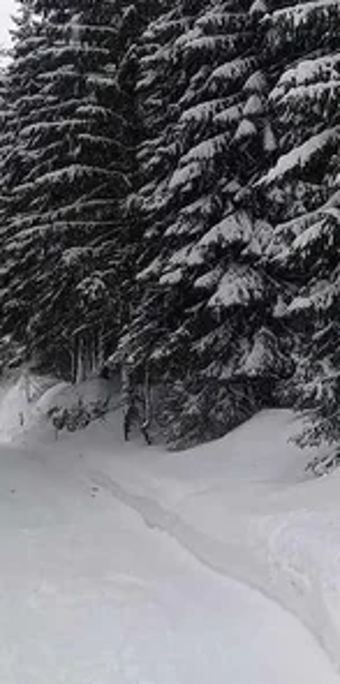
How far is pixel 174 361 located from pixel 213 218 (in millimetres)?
3339

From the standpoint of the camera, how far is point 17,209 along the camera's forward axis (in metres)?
26.2

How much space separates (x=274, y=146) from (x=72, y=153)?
6726 millimetres

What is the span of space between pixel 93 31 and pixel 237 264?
816cm

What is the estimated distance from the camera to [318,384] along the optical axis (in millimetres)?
13470

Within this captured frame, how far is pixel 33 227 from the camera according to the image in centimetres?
2347

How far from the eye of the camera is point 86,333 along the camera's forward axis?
26.2 m

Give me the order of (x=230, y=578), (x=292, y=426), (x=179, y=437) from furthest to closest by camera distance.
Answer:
(x=179, y=437)
(x=292, y=426)
(x=230, y=578)

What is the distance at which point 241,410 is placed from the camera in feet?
63.2

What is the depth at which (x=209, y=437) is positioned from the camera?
20153mm

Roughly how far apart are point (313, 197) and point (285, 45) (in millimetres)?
4333

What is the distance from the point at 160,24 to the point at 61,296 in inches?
292

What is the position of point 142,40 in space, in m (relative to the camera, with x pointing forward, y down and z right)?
(21.66, -7.11, -0.67)

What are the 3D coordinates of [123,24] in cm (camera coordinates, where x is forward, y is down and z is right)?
(2262, -784, -116)

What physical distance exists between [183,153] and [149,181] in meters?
2.81

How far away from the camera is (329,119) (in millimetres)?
13144

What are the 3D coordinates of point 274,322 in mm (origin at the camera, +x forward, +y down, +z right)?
(18369, -398, 2009)

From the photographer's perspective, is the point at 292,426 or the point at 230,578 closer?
the point at 230,578

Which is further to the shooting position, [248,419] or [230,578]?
[248,419]

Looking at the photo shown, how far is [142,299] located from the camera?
836 inches

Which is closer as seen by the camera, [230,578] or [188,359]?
[230,578]

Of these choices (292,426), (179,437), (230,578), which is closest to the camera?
(230,578)

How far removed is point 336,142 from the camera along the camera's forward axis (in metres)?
12.8
